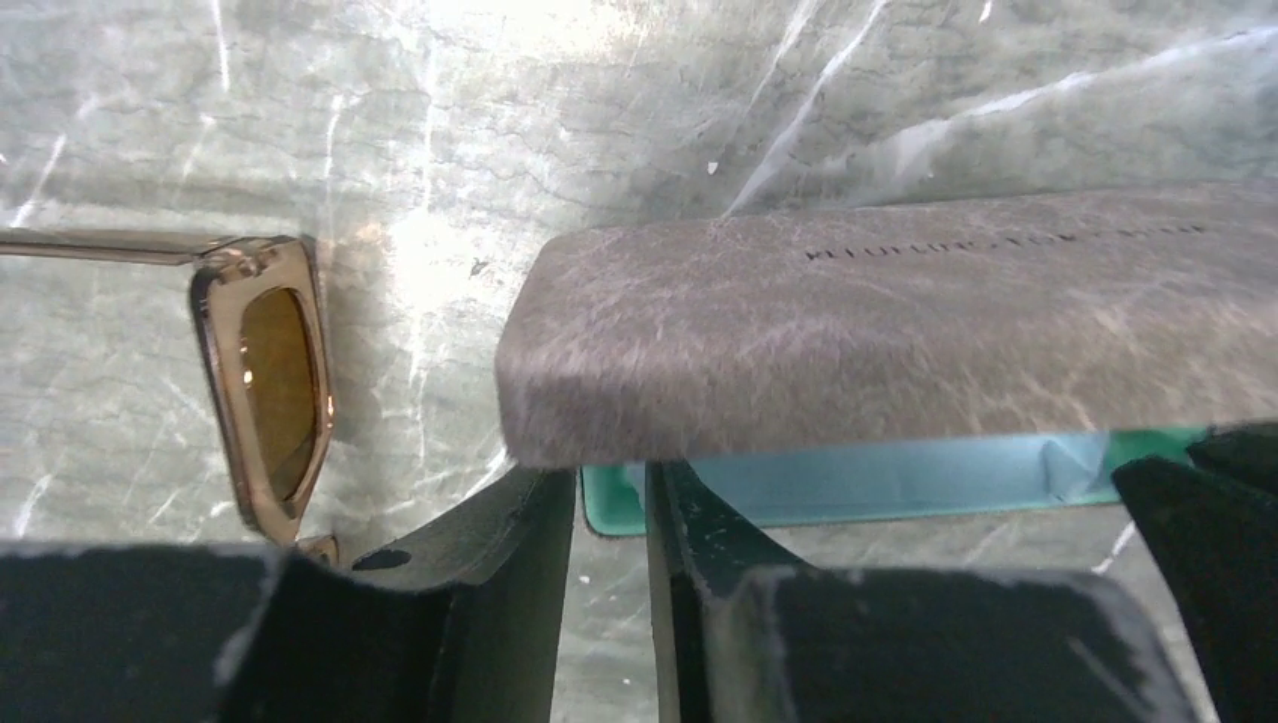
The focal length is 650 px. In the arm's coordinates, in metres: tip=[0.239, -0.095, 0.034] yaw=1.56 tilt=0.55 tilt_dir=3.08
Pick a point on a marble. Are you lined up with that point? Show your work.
Marble: pixel (433, 131)
Going straight down, the gripper lands at: (611, 394)
Offset right in the picture: about -0.042 m
Offset up in the picture: about 0.067 m
Picture right, in the arm's axes = (cos(yaw), sin(yaw)) = (cos(1.56), sin(1.56)) = (0.011, 1.000)
Picture up, in the arm's axes = (-sin(yaw), cos(yaw)) = (-1.000, 0.011)
Move = offset right * picture right + offset up * picture up = -0.042 * (0.011, 1.000) + 0.067 * (-1.000, 0.011) = (-0.067, -0.041) m
New position = tip + move = (0.239, -0.095) + (-0.067, -0.041) = (0.172, -0.136) m
Length of the move = sqrt((-0.067)^2 + (-0.041)^2) = 0.079 m
Lined up (within 0.02 m)? 0.079 >= 0.02, so no
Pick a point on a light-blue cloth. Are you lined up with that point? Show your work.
Light-blue cloth: pixel (880, 481)
Going straight down, the gripper lands at: (611, 394)
Offset right in the picture: about 0.070 m
Offset up in the picture: about -0.017 m
Picture right, in the arm's axes = (cos(yaw), sin(yaw)) = (cos(1.56), sin(1.56)) = (0.011, 1.000)
Picture up, in the arm's axes = (-sin(yaw), cos(yaw)) = (-1.000, 0.011)
Move = offset right * picture right + offset up * picture up = 0.070 * (0.011, 1.000) + (-0.017) * (-1.000, 0.011) = (0.018, 0.070) m
New position = tip + move = (0.239, -0.095) + (0.018, 0.070) = (0.257, -0.025) m
Length of the move = sqrt(0.018^2 + 0.070^2) = 0.072 m
Lined up (within 0.02 m)? 0.072 >= 0.02, so no
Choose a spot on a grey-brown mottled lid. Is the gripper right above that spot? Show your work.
Grey-brown mottled lid: pixel (1058, 312)
Going straight down, the gripper lands at: (611, 394)
Offset right in the picture: about 0.057 m
Offset up in the picture: about 0.047 m
Picture right, in the arm's axes = (cos(yaw), sin(yaw)) = (cos(1.56), sin(1.56)) = (0.011, 1.000)
Picture up, in the arm's axes = (-sin(yaw), cos(yaw)) = (-1.000, 0.011)
Move = offset right * picture right + offset up * picture up = 0.057 * (0.011, 1.000) + 0.047 * (-1.000, 0.011) = (-0.046, 0.058) m
New position = tip + move = (0.239, -0.095) + (-0.046, 0.058) = (0.193, -0.037) m
Length of the move = sqrt((-0.046)^2 + 0.058^2) = 0.074 m
Lined up (within 0.02 m)? 0.074 >= 0.02, so no
